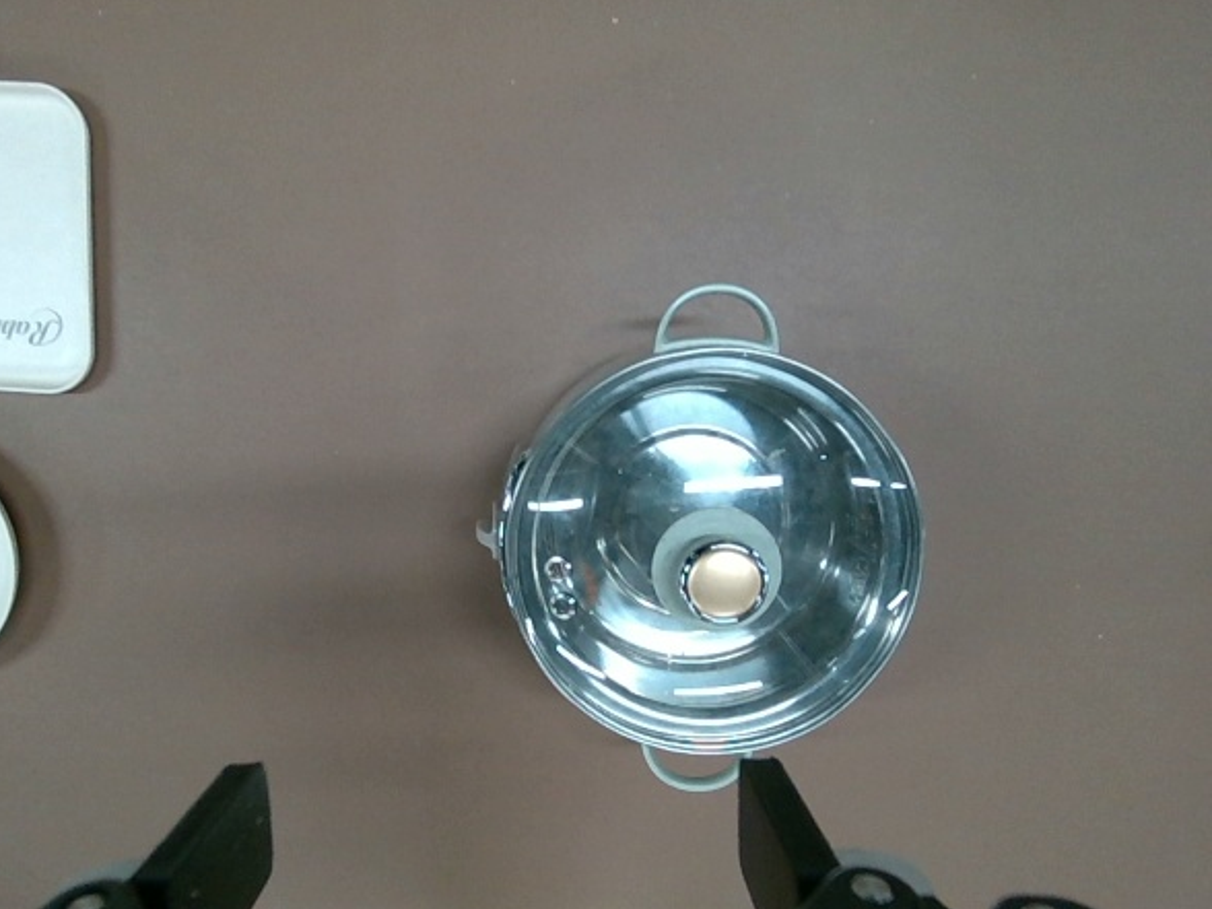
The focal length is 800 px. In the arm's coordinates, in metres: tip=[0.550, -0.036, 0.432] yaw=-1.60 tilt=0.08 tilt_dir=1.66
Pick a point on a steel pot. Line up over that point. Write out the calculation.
Steel pot: at (705, 536)
Spot straight below the gripper: (577, 504)
Offset right in the image ≈ 0.072 m
Offset up in the image ≈ -0.003 m
Image right, in the arm's axes = (cos(yaw), sin(yaw)) = (cos(-1.60), sin(-1.60)) = (-0.029, -1.000)
Image up, in the arm's axes = (-sin(yaw), cos(yaw)) = (1.000, -0.029)
Move = offset right × image right + offset up × image up = 0.072 × (-0.029, -1.000) + (-0.003) × (1.000, -0.029) = (-0.005, -0.072) m
Goal = tip + move = (0.550, -0.036) + (-0.005, -0.072) = (0.545, -0.108) m
Length of the move = √((-0.005)² + (-0.072)²) = 0.072 m
Lined up before moving (within 0.02 m)? 0.072 ≥ 0.02, so no
